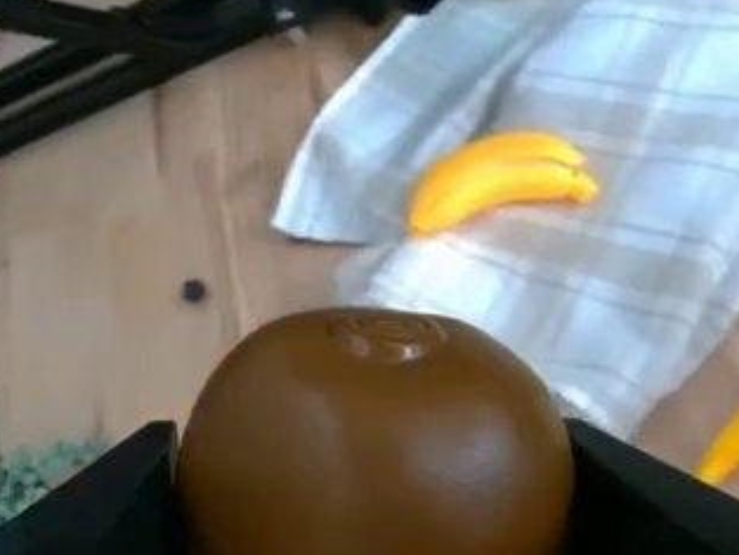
Between the surface at (x=659, y=260) and the surface at (x=452, y=327), the more distant from the lens is the surface at (x=659, y=260).
Along the camera's viewing axis, the surface at (x=171, y=34) is 56.1 cm out.
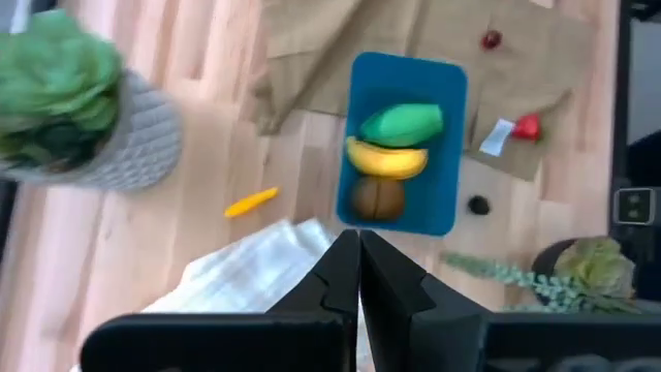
Along the camera's viewing axis, the surface at (x=310, y=132) is 41.2 cm out.
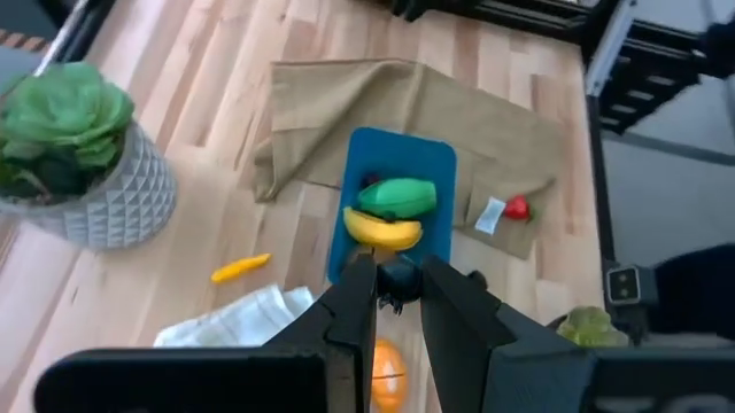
Along the camera's viewing axis, the surface at (x=95, y=53) is 48.5 cm out.
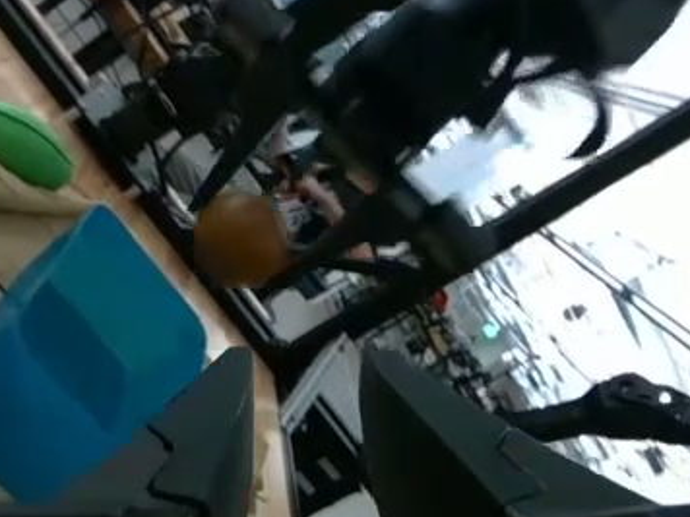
Along the camera's viewing axis, the surface at (x=402, y=289) is 83.0 cm out.
